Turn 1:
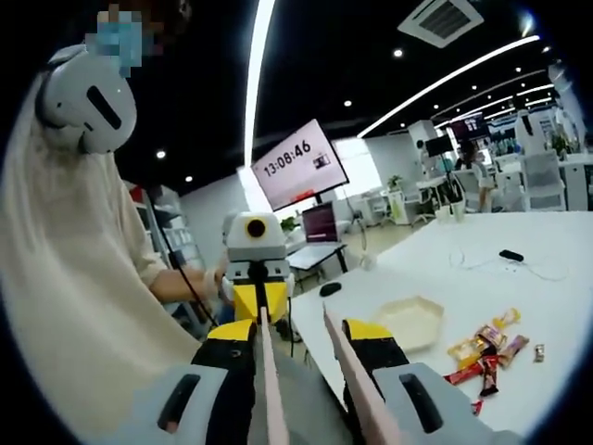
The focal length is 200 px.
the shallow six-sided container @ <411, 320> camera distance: 0.42 metres
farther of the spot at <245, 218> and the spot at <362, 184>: The spot at <362, 184>
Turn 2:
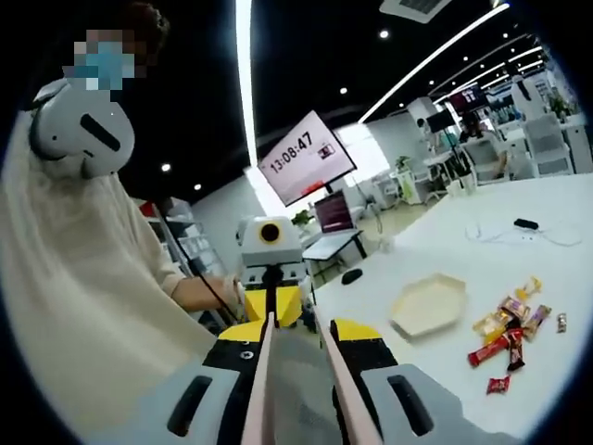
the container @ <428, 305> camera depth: 0.40 metres
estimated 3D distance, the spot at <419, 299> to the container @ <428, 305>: 0.05 metres
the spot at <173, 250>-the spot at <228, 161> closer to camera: The spot at <173, 250>
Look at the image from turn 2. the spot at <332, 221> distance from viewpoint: 1.19 metres
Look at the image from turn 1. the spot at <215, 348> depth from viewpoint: 0.07 metres
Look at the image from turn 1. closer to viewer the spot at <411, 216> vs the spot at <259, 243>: The spot at <259, 243>
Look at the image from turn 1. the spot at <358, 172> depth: 5.24 metres
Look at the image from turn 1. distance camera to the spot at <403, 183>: 3.62 metres
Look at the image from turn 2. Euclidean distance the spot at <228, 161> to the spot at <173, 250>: 2.78 metres
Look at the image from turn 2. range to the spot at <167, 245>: 1.79 metres
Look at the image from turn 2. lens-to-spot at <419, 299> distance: 0.44 metres
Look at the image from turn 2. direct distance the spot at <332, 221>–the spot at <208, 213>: 4.20 metres
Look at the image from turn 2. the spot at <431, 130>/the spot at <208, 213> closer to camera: The spot at <431, 130>
